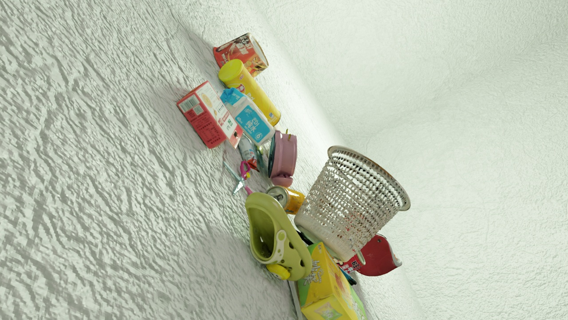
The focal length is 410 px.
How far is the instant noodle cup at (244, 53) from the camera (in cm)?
113.7
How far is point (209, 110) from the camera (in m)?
0.754
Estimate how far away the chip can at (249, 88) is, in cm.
109.8
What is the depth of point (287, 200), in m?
0.903
